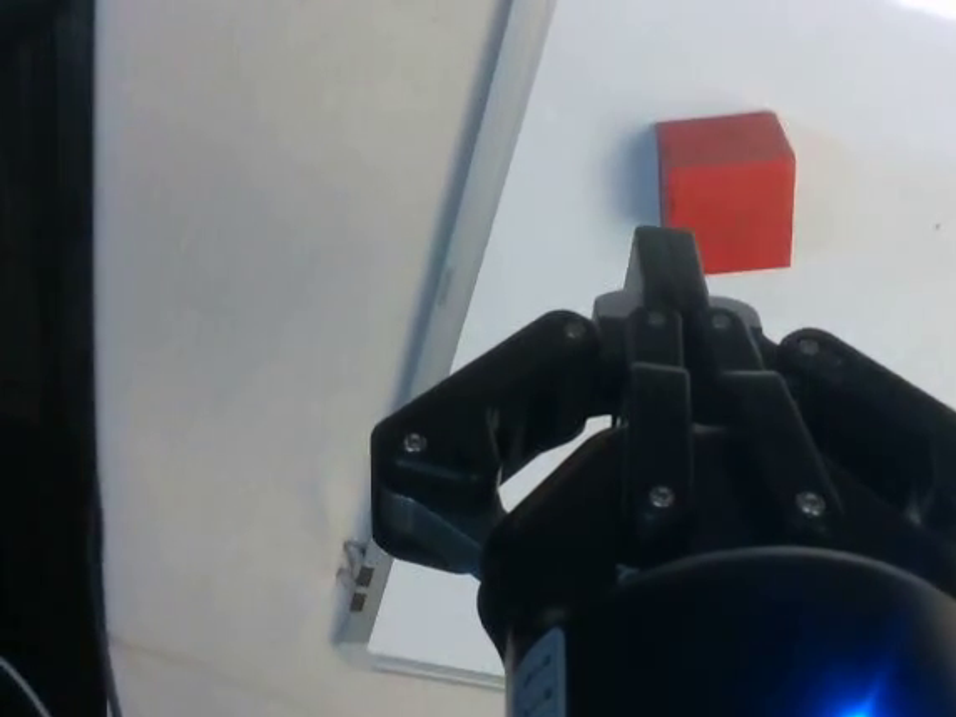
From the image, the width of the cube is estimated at 0.051 meters.
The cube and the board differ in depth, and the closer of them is the cube.
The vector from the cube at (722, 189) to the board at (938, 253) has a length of 0.140 meters.
